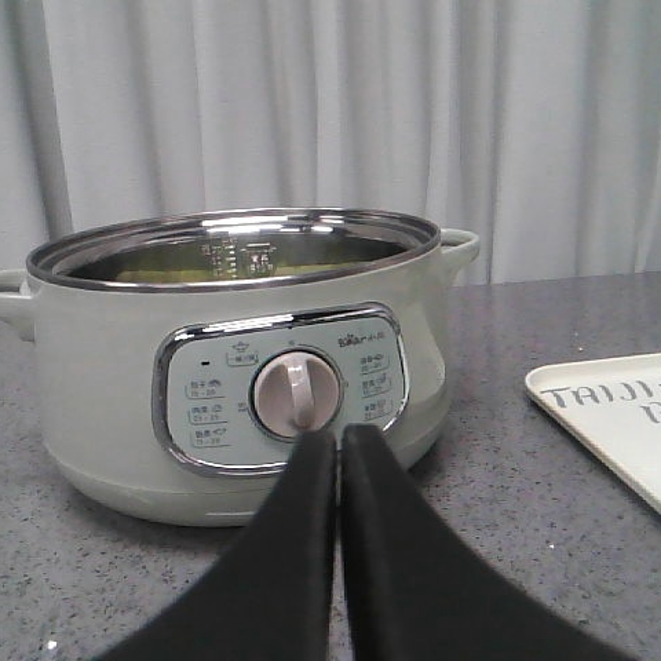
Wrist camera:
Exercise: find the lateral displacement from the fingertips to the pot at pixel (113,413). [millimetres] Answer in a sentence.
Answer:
Compared with the fingertips, the pot at pixel (113,413) sits off to the side by 97 millimetres left.
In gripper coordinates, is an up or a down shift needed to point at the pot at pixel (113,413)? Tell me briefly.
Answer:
You'd move down.
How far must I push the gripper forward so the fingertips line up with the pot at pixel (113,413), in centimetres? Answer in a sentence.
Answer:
Along where the gripper points, the separation between its tips and the pot at pixel (113,413) is 17.6 centimetres.
